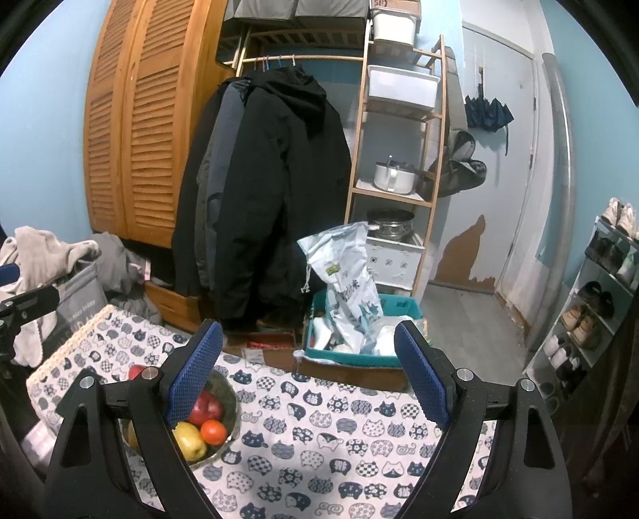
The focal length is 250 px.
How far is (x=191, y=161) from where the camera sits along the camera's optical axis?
642 millimetres

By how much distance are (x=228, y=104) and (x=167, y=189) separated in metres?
0.358

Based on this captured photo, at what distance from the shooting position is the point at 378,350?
607mm

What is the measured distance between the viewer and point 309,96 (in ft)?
2.068

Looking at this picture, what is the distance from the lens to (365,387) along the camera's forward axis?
63.3 cm

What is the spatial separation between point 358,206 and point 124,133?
3.414 feet

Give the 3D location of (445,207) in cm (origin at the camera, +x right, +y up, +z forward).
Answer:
(63.5, 23.6, 101.0)

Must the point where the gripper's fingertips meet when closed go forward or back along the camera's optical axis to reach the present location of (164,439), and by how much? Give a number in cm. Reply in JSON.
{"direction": "back", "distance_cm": 8.6}

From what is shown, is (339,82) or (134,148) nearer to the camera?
(134,148)

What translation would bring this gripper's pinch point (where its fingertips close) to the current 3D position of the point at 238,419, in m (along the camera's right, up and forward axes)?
(-0.133, -0.264, 0.244)

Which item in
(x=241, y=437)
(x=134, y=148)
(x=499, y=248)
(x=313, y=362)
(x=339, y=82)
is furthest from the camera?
(x=499, y=248)

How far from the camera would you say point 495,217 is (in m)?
1.359

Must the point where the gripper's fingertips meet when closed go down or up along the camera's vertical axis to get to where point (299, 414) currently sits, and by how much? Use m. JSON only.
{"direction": "down", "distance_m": 0.258}

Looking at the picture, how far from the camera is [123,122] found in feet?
2.135

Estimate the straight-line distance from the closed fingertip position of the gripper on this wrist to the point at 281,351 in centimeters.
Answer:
75.2

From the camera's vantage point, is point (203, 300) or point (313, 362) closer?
point (313, 362)

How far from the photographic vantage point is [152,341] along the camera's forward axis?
50.1 cm

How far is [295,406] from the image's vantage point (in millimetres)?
410

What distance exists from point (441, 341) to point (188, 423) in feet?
4.046

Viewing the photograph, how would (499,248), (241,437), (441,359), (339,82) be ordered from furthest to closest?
(499,248) → (339,82) → (241,437) → (441,359)

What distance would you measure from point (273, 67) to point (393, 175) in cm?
59.8

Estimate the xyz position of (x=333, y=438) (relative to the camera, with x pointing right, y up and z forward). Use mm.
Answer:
(45, -328, 361)

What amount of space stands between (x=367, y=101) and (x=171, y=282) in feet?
3.571

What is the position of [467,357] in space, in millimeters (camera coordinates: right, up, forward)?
(817, -510, 1007)

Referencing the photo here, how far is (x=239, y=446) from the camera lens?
31.5 centimetres

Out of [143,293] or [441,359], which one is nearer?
[441,359]

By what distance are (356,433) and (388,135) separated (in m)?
1.058
